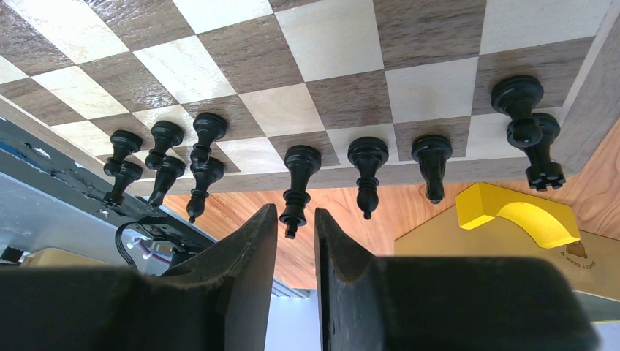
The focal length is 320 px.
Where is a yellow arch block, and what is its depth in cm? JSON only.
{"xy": [487, 201], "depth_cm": 20.3}
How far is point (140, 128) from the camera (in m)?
0.165
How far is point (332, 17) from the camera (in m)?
0.099
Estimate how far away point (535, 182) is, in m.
0.113
